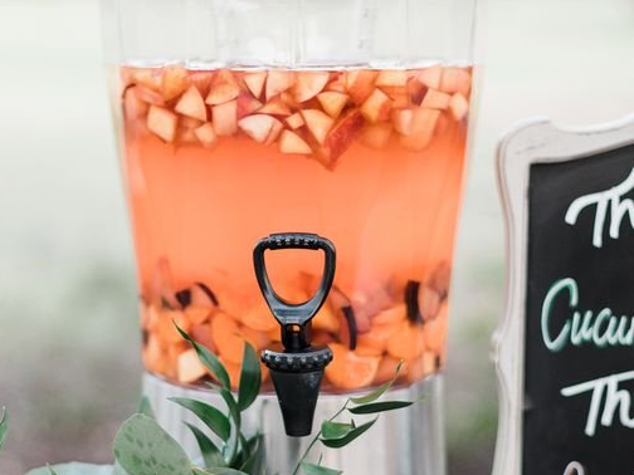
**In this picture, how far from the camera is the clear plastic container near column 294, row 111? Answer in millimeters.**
The clear plastic container near column 294, row 111 lies at roughly 915 mm from the camera.

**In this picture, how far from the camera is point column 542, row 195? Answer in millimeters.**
Point column 542, row 195 lies at roughly 954 mm from the camera.

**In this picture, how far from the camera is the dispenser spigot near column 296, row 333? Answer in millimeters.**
The dispenser spigot near column 296, row 333 lies at roughly 888 mm from the camera.

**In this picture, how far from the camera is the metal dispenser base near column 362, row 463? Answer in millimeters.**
The metal dispenser base near column 362, row 463 lies at roughly 979 mm from the camera.

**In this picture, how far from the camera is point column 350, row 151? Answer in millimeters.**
Point column 350, row 151 lies at roughly 927 mm from the camera.

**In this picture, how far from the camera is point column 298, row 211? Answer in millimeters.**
Point column 298, row 211 lies at roughly 936 mm from the camera.

